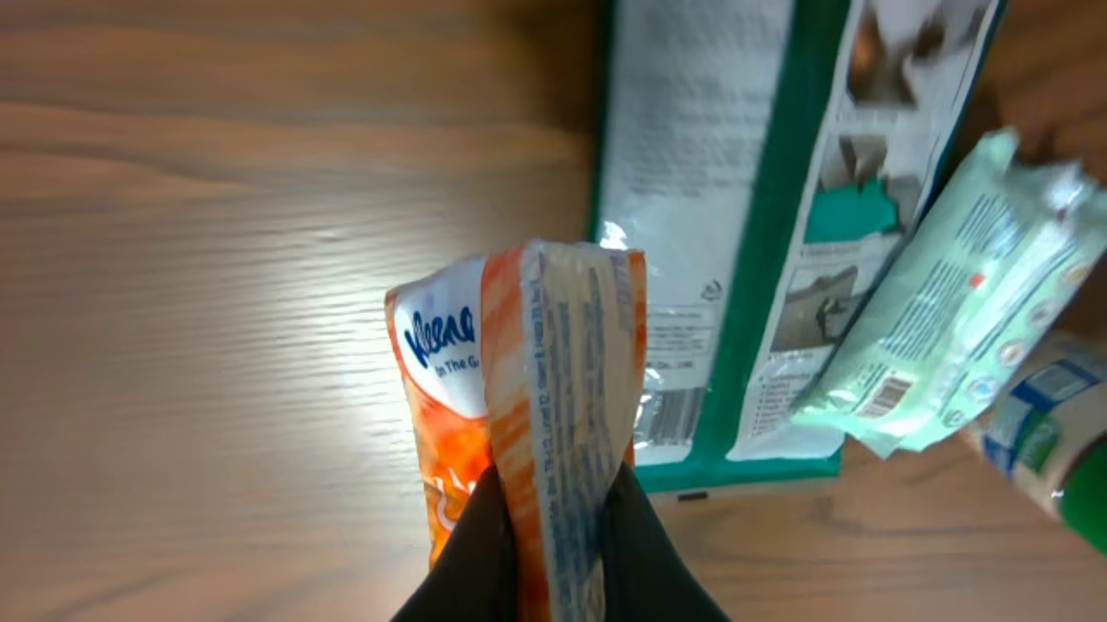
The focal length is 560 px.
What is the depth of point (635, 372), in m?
0.09
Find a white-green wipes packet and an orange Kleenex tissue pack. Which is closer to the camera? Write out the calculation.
White-green wipes packet: pixel (990, 270), depth ≈ 20.9 cm
Orange Kleenex tissue pack: pixel (516, 329), depth ≈ 7.3 cm
Compare the depths: 7.3 < 20.9
Closer: orange Kleenex tissue pack
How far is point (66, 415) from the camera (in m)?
0.22
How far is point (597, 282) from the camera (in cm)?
8.1
